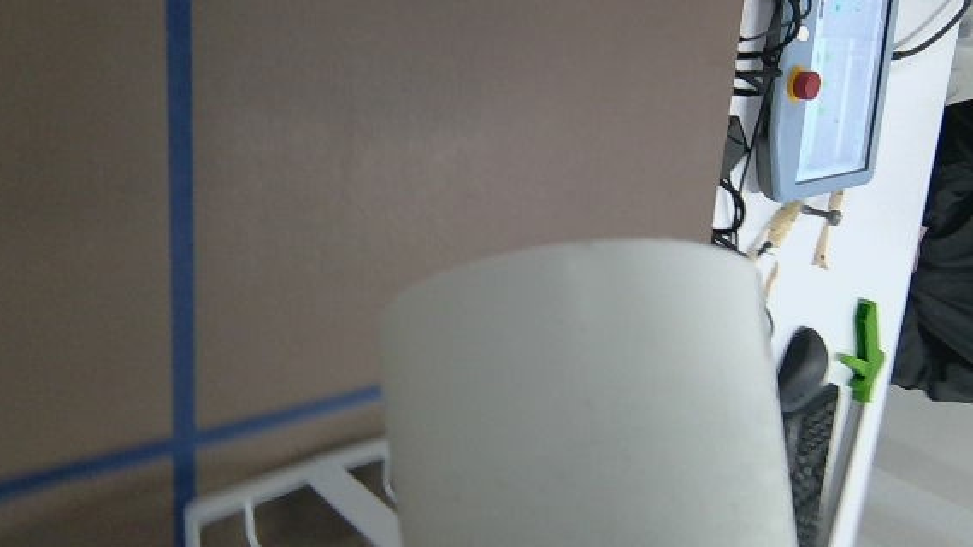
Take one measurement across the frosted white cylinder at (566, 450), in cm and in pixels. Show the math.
Actual span ≈ 5.8 cm
Edges: (396, 472), (779, 424)
Span in the image = √((779 − 396)² + (472 − 424)²) = 386 px
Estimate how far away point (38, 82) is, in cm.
29.2
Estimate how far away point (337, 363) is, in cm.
41.0
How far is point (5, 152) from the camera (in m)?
0.29
